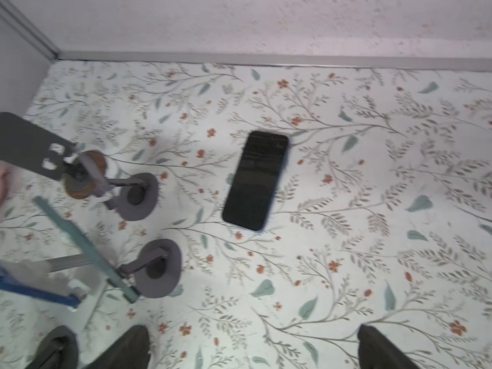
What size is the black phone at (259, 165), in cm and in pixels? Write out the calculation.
Actual span ≈ 14.5 cm
Edges: (240, 226), (270, 133)
Span in pixels = sqrt((270 - 240)^2 + (226 - 133)^2) = 98 px
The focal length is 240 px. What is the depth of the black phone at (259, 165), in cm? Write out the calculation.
Distance = focal length * actual span / span in pixels = 240 * 14.5 / 98 = 35.5 cm
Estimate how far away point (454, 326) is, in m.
0.26
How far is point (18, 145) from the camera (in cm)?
35.7
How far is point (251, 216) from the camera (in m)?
0.34
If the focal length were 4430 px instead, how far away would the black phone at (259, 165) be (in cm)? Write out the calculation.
Distance = focal length * actual span / span in pixels = 4430 * 14.5 / 98 = 655.5 cm
